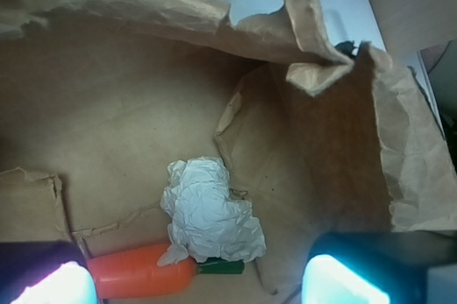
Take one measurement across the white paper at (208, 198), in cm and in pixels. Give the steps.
Real size ≈ 4.9 cm
Edge pixels: (207, 156), (211, 255)
Size in pixels = sqrt((211 - 207)^2 + (255 - 156)^2) = 99 px
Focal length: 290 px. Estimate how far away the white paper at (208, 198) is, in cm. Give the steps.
Depth = focal length * real size / size in pixels = 290 * 4.9 / 99 = 14.4 cm
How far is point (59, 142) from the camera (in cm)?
16.8
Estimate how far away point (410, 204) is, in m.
0.09
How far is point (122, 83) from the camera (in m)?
0.17
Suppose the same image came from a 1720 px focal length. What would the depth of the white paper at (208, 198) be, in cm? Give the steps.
Depth = focal length * real size / size in pixels = 1720 * 4.9 / 99 = 85.1 cm
